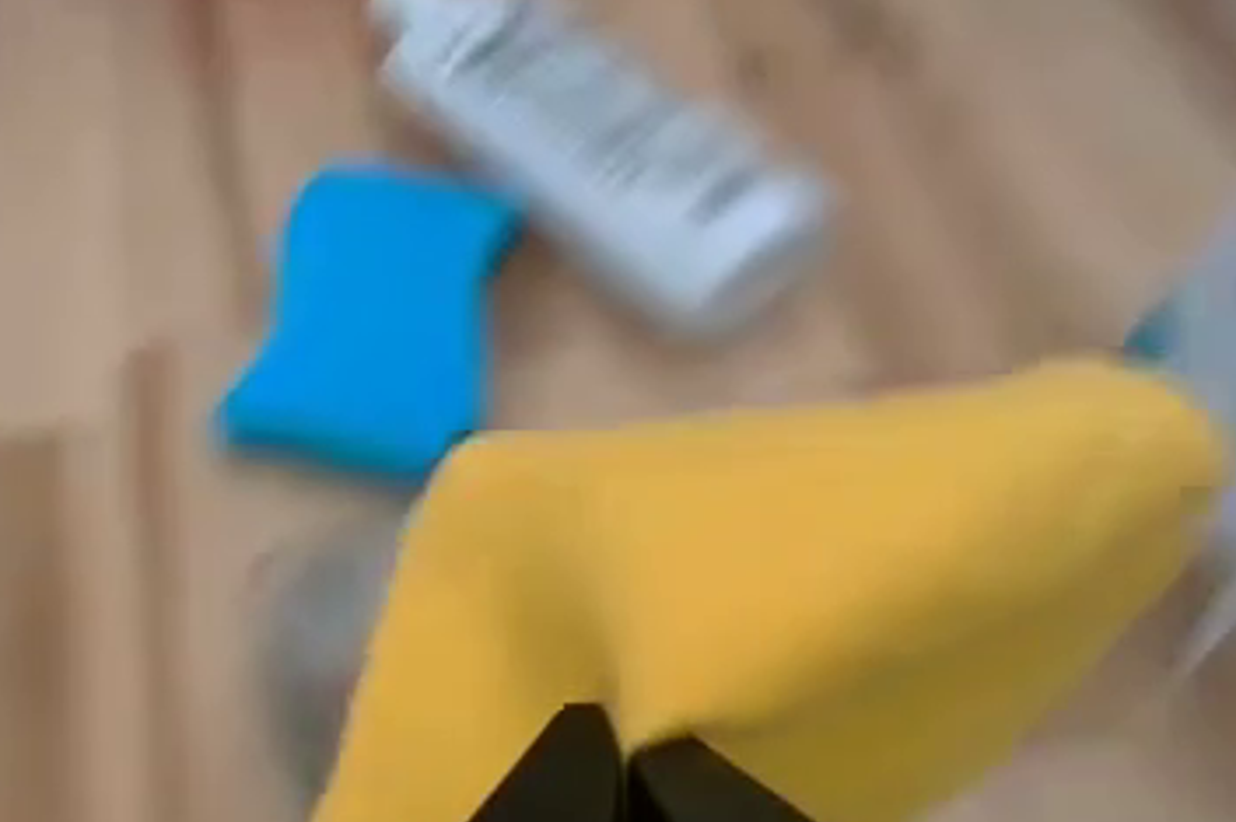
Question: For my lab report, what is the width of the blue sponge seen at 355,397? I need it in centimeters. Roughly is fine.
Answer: 6 centimeters or so.

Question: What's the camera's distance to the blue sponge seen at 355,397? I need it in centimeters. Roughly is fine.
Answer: Around 32 centimeters.

